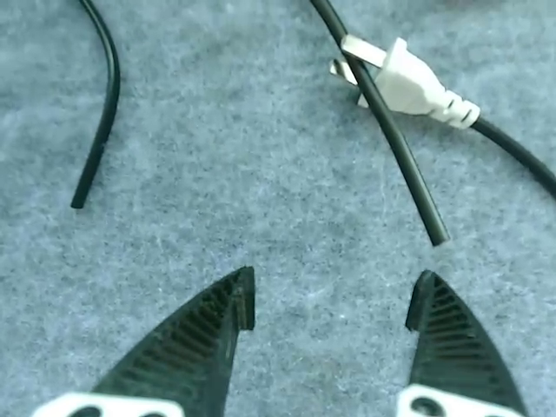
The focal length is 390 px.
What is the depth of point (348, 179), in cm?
14.5
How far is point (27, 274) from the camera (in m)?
0.152
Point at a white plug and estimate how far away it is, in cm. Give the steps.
Pixel: (406, 82)
Edge pixels: (354, 35), (455, 127)
Span in the image = sqrt((455 - 354)^2 + (127 - 35)^2) = 137 px
Real span: about 4.8 cm
Depth = focal length * real span / span in the image = 390 * 4.8 / 137 = 13.7 cm
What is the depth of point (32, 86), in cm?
14.9
